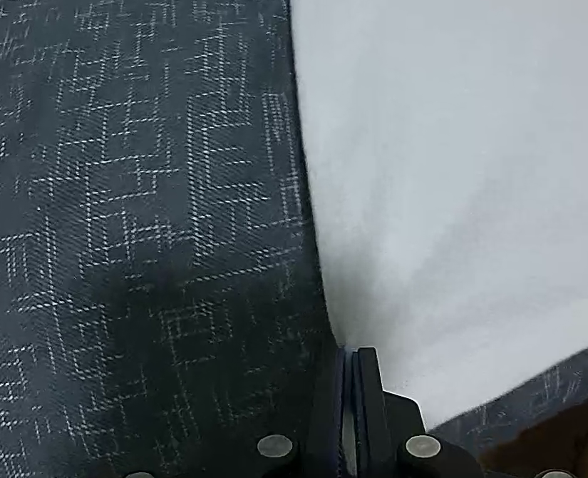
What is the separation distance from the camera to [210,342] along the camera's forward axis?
136 mm

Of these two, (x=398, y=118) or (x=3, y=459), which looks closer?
(x=3, y=459)

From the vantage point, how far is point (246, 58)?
0.156m

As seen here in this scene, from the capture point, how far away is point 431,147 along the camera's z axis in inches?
6.16

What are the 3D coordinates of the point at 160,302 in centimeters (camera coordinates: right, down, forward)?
(-4.3, 2.0, 13.4)

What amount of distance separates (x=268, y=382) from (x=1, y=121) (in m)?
0.130

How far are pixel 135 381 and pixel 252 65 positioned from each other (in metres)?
0.118

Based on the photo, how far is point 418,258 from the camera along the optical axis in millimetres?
145

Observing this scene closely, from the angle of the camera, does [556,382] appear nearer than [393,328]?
No

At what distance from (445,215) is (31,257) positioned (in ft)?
0.469

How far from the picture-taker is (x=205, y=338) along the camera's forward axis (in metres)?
0.136

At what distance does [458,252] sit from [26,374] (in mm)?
154

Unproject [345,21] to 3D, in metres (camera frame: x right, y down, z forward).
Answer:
(0.019, -0.088, 0.162)

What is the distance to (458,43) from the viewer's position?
0.566ft

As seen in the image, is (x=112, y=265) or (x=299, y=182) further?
(x=299, y=182)

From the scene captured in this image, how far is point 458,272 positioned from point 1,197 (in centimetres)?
16.1

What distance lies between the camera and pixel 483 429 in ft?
0.490

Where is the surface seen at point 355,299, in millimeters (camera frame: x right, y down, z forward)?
(19, 19, 136)

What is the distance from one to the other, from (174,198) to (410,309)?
8.5 centimetres

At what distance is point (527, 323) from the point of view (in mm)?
152

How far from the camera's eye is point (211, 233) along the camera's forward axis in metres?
0.141
